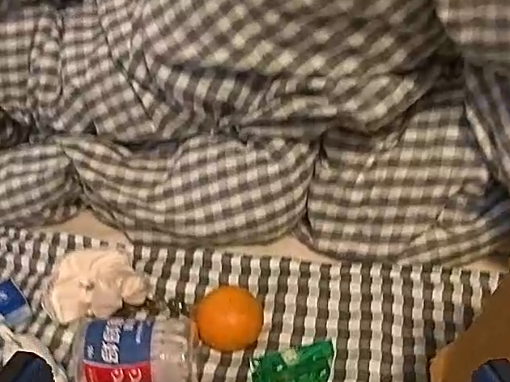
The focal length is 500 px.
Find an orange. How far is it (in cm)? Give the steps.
Pixel: (230, 315)
Edge pixels: (228, 286), (228, 351)
Size in the image = 351 - 286 = 65 px
Physical size ≈ 5.3 cm
Depth = focal length · physical size / size in the image = 500 · 5.3 / 65 = 40.8 cm
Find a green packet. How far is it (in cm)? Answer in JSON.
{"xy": [288, 380], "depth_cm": 34.7}
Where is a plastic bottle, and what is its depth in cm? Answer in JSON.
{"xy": [117, 355], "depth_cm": 33.0}
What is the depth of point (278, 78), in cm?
41.8
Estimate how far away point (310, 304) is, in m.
0.430
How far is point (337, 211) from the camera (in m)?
0.471
